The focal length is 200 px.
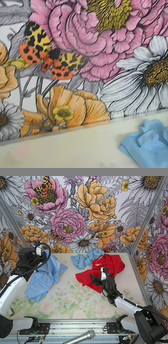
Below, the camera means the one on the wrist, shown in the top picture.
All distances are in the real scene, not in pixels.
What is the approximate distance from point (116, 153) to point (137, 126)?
0.107 m

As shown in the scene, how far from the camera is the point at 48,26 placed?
1.356ft

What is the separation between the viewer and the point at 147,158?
1.441 ft

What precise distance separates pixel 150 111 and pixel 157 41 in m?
0.227

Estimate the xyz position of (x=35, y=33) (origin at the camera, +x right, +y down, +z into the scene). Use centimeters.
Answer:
(-10.0, -9.5, 41.8)

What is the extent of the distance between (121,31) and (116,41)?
24 millimetres

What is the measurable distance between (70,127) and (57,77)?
0.176 m

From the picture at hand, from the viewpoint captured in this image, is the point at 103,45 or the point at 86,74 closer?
the point at 103,45

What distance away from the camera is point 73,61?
0.468 m

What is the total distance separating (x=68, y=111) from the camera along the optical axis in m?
0.556

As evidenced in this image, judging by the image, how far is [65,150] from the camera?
51.7cm

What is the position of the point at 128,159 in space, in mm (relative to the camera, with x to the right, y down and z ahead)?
(111, 178, 484)

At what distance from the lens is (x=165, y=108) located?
62.3 centimetres

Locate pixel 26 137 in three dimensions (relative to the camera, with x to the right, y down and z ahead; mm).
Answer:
(-167, 146, 576)

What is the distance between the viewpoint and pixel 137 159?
46.2cm

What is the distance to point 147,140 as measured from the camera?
0.490m

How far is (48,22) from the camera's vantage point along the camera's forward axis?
1.342ft

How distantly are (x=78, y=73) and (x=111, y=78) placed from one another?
9.0 cm

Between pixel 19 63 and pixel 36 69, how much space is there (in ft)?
0.130
